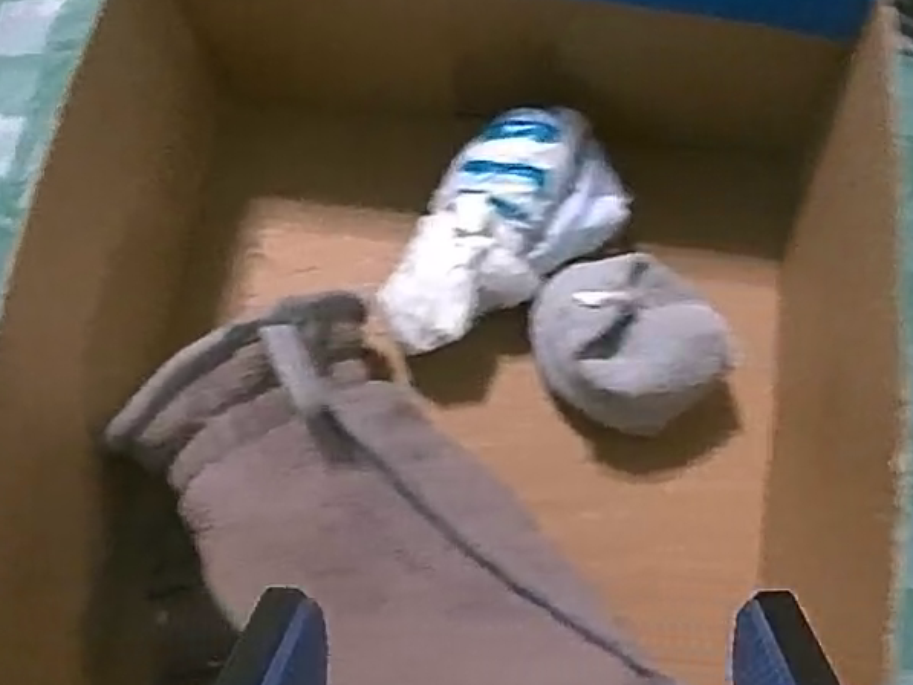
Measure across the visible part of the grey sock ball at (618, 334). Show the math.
True size ≈ 6.0 cm
Opposite edges: (557, 273), (691, 407)
Apparent size = √((691 − 557)² + (407 − 273)²) = 190 px
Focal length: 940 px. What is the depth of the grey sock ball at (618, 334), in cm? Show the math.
Distance from the camera = focal length × true size / apparent size = 940 × 6.0 / 190 = 29.7 cm
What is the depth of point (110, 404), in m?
0.283
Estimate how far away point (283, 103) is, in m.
0.344
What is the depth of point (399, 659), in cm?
26.5
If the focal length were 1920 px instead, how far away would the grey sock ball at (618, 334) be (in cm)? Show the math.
Distance from the camera = focal length × true size / apparent size = 1920 × 6.0 / 190 = 60.6 cm
